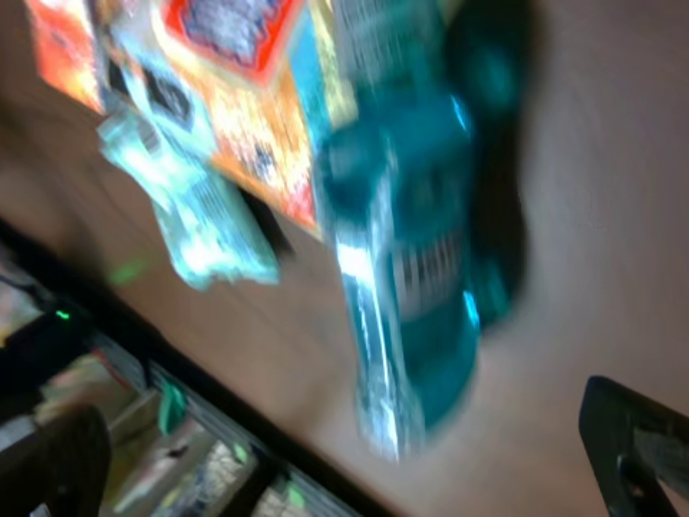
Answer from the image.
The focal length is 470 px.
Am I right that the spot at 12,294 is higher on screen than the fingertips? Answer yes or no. yes
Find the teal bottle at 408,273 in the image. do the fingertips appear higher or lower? lower
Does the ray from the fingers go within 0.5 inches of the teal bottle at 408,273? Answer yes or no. no
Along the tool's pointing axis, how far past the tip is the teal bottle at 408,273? around 6.9 centimetres
